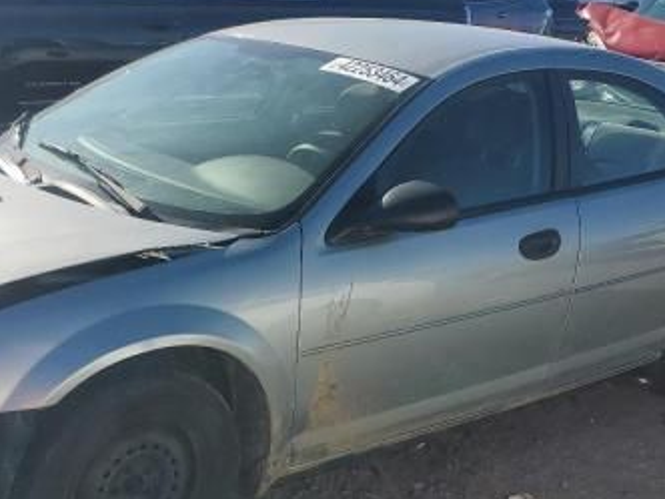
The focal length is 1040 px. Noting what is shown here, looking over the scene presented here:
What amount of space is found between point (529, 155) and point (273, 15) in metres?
3.94

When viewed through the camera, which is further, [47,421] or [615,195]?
[615,195]

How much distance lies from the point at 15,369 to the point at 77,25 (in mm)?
4449

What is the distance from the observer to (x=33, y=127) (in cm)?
401

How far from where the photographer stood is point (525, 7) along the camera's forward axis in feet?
43.4

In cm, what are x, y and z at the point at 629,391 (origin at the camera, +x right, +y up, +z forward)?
(140, -68, 509)

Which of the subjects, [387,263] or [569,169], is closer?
[387,263]

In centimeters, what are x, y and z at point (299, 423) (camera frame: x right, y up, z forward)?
(-10, -54, 323)

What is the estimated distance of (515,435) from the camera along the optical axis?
4.44m

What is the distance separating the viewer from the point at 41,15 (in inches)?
253

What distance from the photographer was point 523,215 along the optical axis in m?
3.78

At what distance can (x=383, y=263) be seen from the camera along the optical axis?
10.8 ft

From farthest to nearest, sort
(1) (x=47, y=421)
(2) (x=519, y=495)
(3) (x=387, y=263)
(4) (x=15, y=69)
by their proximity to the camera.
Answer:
1. (4) (x=15, y=69)
2. (2) (x=519, y=495)
3. (3) (x=387, y=263)
4. (1) (x=47, y=421)

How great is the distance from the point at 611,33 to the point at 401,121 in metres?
9.93

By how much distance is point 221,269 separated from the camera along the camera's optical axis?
116 inches

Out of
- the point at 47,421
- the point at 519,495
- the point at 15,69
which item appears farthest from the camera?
the point at 15,69

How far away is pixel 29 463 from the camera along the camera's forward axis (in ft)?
8.77

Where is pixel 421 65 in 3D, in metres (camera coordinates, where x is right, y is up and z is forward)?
(0.30, 0.63, 3.71)

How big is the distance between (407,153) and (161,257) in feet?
3.19

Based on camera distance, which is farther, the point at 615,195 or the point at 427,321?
the point at 615,195

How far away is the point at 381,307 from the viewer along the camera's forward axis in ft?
10.8

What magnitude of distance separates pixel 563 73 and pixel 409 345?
130 cm

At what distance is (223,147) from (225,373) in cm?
84
